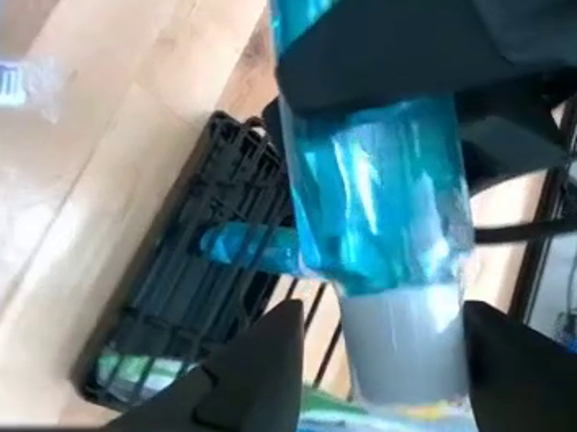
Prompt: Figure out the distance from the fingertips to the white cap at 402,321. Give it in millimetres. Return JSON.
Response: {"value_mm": 15}

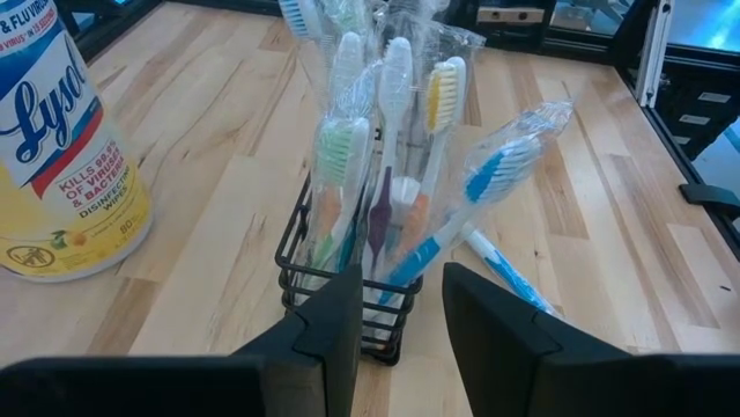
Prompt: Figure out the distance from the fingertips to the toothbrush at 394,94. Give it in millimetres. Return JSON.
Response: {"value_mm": 81}

